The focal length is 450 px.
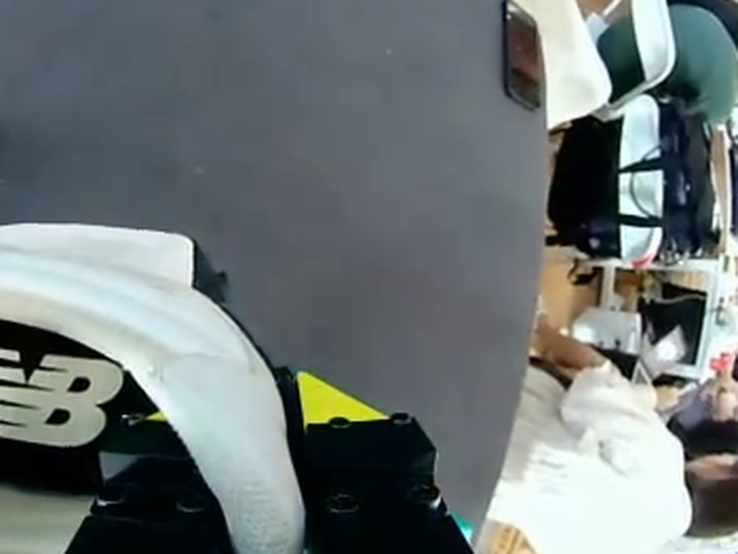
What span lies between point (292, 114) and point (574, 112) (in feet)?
3.101

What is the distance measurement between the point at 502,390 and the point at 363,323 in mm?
277

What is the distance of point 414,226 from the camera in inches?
18.97

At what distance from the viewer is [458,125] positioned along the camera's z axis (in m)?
0.507

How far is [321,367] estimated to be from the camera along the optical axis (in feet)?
1.437

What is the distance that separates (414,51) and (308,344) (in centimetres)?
34.0

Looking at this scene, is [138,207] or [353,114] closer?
[138,207]

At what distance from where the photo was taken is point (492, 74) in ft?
1.763

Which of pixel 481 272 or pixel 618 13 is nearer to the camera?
pixel 481 272

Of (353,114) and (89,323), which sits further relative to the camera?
(353,114)

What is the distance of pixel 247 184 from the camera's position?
0.374 meters

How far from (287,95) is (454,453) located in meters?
0.493

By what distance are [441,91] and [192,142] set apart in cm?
29.8

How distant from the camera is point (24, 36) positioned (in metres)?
0.244

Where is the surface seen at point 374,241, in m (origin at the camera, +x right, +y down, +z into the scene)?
(0.005, -0.036, 0.454)

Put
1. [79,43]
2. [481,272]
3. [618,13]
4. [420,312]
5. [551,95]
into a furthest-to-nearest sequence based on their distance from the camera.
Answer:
[618,13] > [551,95] > [481,272] > [420,312] > [79,43]

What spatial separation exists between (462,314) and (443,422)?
0.459 ft

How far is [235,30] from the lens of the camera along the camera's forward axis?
0.347m

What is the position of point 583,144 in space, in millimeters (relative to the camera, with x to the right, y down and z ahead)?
(653, -355, 1178)

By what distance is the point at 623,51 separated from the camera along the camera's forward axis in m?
1.269

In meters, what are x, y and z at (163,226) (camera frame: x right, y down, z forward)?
(-0.168, -0.039, 0.338)

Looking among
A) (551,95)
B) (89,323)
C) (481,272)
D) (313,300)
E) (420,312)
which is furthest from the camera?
(551,95)

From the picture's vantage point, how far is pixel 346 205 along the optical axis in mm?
432
